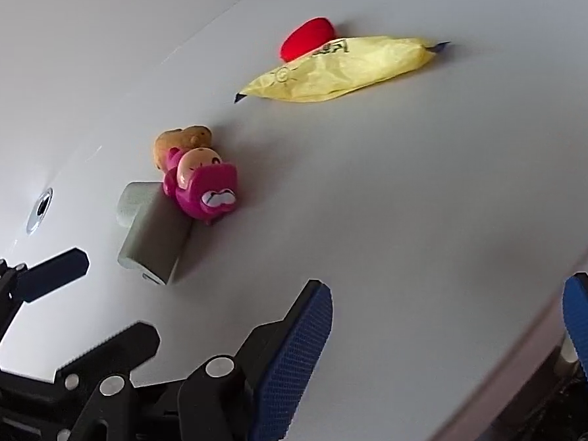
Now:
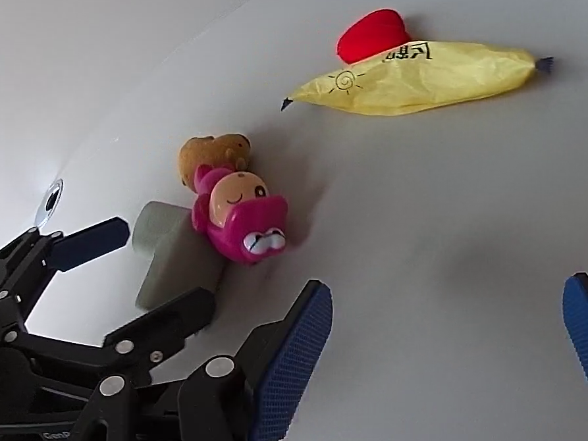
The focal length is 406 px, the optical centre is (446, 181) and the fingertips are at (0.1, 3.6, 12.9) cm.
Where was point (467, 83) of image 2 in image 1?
[374, 67]
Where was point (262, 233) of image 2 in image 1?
[217, 192]
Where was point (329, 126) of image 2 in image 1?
[273, 114]
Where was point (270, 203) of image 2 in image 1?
[223, 169]
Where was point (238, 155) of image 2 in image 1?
[201, 141]
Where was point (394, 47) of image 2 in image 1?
[321, 45]
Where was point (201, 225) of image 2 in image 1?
[170, 190]
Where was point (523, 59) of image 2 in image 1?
[413, 42]
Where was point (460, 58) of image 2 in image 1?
[368, 48]
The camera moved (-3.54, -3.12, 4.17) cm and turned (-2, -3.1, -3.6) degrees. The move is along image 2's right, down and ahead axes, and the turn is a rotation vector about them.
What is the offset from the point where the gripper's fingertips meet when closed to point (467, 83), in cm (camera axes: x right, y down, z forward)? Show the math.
In image 1: (374, 67)
Lens distortion: small
With the camera's turn undone = (374, 67) rotated by (2, 3.1, 3.6) degrees = (404, 49)
Shift in x = 404 - 467 = -63 px
Pixels from centre = 404 - 446 = -42 px
Depth = (focal length * move right - pixels from centre * move ahead) / shift = (406 * (-3.54) - (-42) * 4.17) / (-63) = (-1437.24 - (-175.14)) / (-63) = -1262.1 / (-63) = 20.0 cm
Right of the camera: about 1.1 cm
Down from the camera: about -5.0 cm
From the fingertips = (right, down, depth) - fingertips = (1.1, -5.0, 20.0) - (0.1, 3.6, 12.9) = (1.0, -8.6, 7.1) cm
Between the fingers? no
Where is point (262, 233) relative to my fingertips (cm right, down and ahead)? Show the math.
In image 1: (217, 192)
Lens distortion: too large to triangulate
Depth by eye: about 16.2 cm
Right of the camera: about -8.0 cm
Down from the camera: about 2.3 cm
From the fingertips = (right, down, depth) - fingertips = (-8.0, 2.3, 16.2) - (0.1, 3.6, 12.9) = (-8.1, -1.3, 3.3) cm
Between the fingers? no
